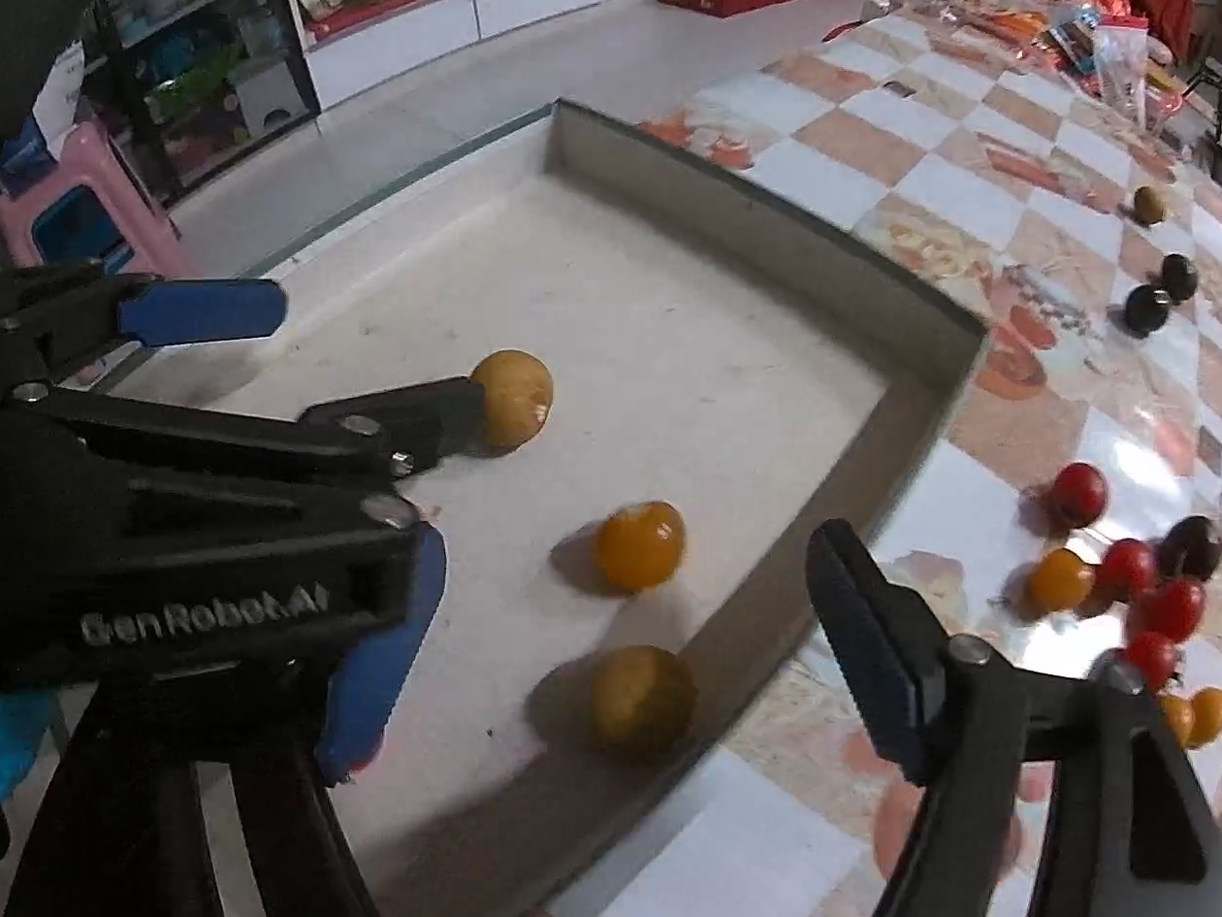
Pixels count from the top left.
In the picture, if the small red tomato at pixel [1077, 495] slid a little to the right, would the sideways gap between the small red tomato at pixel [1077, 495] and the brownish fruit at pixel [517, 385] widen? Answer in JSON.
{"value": "yes"}
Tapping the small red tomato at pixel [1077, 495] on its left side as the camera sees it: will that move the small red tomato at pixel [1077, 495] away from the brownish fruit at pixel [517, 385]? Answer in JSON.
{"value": "yes"}
